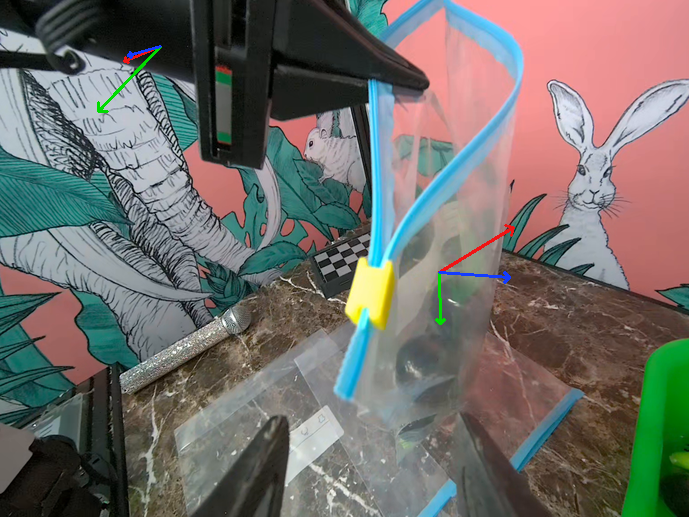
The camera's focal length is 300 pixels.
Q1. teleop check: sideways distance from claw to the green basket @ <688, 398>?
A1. From here, 319 mm right.

